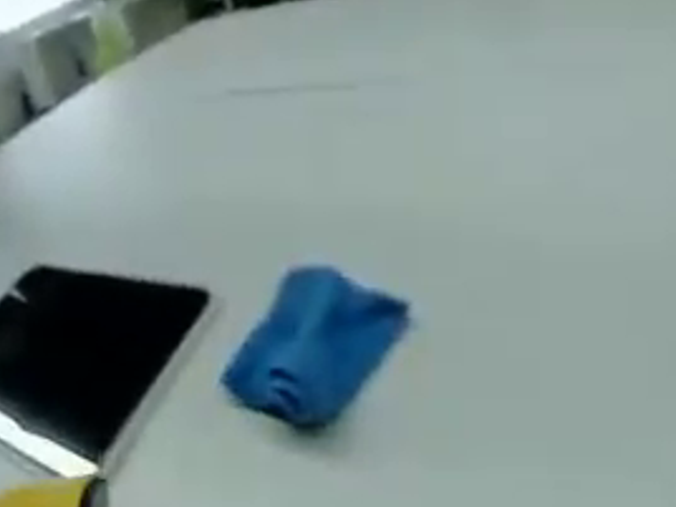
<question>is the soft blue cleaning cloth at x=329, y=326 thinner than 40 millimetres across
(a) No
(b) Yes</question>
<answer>a</answer>
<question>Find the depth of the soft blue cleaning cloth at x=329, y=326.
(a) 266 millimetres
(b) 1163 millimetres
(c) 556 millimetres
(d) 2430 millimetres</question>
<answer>a</answer>
